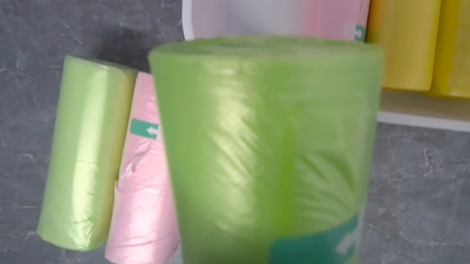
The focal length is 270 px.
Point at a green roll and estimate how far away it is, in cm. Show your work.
Location: (98, 83)
Opposite edges: (68, 248), (101, 61)
Size in the image = √((101 - 68)² + (248 - 61)²) = 190 px
True size ≈ 12.6 cm
Distance = focal length · true size / size in the image = 270 · 12.6 / 190 = 17.9 cm
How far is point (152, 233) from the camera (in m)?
0.188
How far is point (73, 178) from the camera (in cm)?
18.4
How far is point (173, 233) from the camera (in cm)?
19.3
